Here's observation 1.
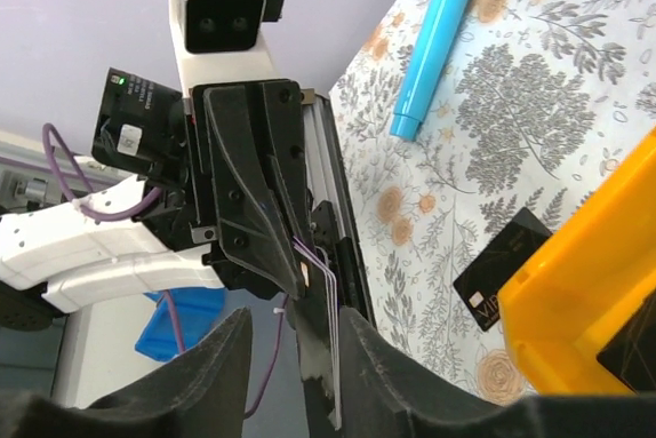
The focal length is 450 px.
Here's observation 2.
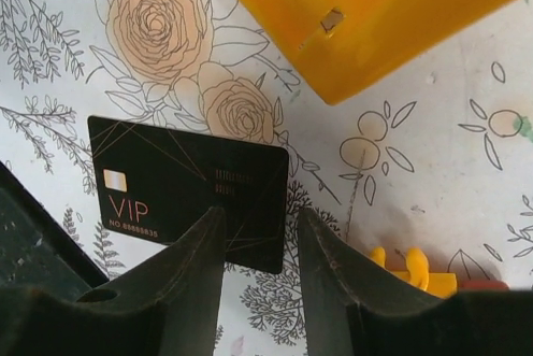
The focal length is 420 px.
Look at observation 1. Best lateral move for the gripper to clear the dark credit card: left.
